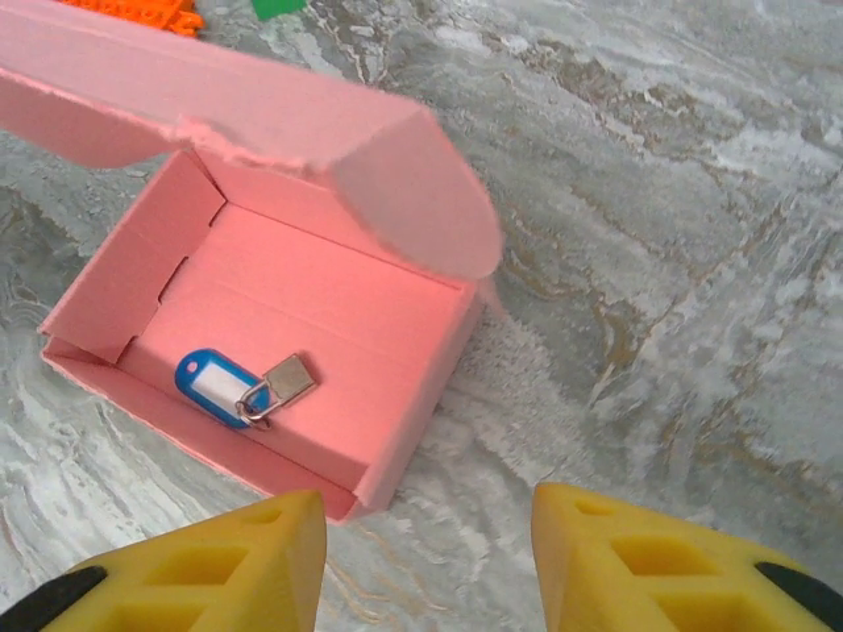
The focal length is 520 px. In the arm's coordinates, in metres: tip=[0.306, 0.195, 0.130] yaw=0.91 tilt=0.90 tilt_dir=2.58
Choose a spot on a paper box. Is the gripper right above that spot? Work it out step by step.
Paper box: pixel (314, 223)
Going straight down, the gripper lands at: (464, 539)
Gap right in the image ~ -0.063 m
Gap up in the image ~ 0.138 m
Image right, in the arm's axes = (cos(yaw), sin(yaw)) = (cos(0.91), sin(0.91)) = (0.614, 0.790)
Image up, in the arm's axes = (-sin(yaw), cos(yaw)) = (-0.790, 0.614)
Move = gap right * image right + gap up * image up = -0.063 * (0.614, 0.790) + 0.138 * (-0.790, 0.614) = (-0.148, 0.035) m
Target = tip + move = (0.306, 0.195) + (-0.148, 0.035) = (0.158, 0.230) m
Distance to move = sqrt((-0.148)**2 + 0.035**2) = 0.152 m
Lined up (within 0.02 m)? 0.152 >= 0.02, so no
